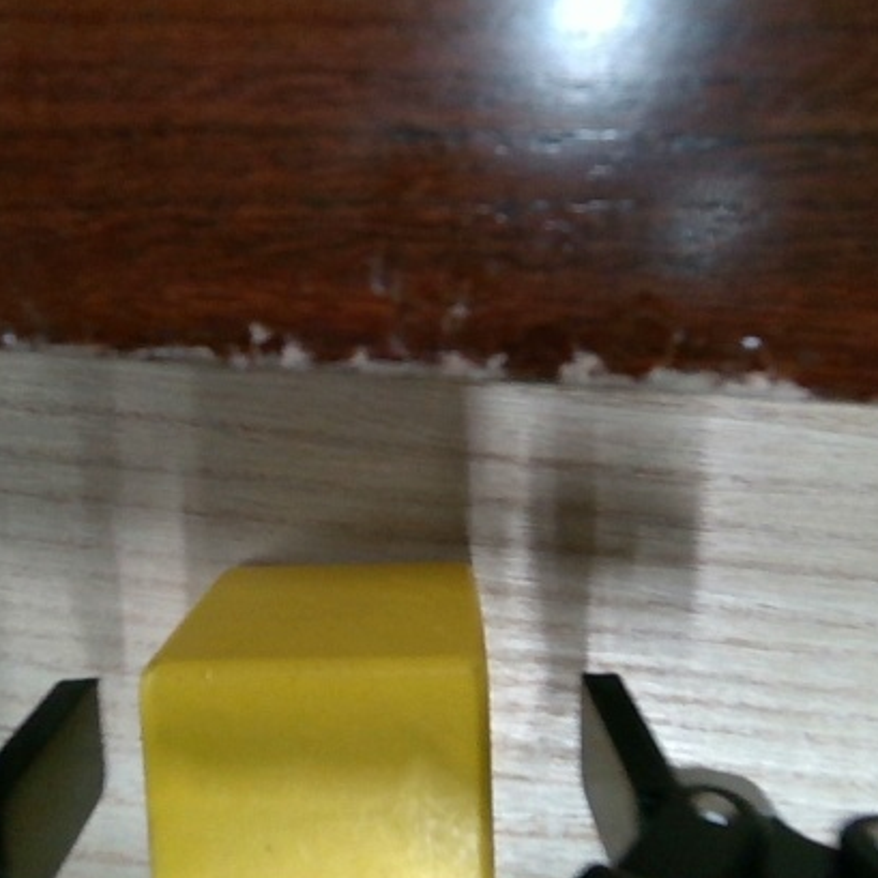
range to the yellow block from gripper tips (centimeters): 5
